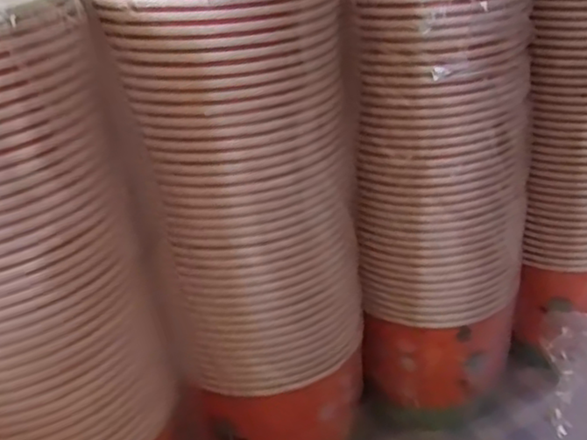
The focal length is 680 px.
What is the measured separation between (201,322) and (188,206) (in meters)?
0.093

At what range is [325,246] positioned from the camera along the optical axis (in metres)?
0.489

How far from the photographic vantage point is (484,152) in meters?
0.499

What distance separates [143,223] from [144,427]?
5.66 inches

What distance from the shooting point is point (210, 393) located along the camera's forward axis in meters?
0.528

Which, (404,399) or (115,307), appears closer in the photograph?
(115,307)

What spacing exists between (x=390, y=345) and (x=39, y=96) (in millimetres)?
360

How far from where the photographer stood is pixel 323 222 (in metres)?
0.483

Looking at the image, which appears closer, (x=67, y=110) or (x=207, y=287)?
(x=67, y=110)

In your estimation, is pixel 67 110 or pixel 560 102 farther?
pixel 560 102

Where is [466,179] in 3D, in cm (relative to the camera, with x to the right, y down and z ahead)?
(13.2, -3.1, 50.3)

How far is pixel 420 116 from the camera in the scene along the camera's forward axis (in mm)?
475

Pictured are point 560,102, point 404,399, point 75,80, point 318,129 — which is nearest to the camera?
point 75,80

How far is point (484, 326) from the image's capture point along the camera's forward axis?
0.594 m

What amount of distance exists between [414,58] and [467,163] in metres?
0.093

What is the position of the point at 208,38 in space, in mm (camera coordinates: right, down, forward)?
(-48, -105, 399)

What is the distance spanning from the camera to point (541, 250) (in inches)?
24.42

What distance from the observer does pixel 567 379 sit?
55.5 centimetres

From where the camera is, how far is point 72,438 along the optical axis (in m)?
0.454

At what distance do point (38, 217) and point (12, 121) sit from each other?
5.6 centimetres

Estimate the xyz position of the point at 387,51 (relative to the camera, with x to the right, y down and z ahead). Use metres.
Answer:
(0.065, -0.117, 0.462)

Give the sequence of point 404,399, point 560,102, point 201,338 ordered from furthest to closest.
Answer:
point 404,399 > point 560,102 > point 201,338

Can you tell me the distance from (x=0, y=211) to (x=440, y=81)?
0.283m
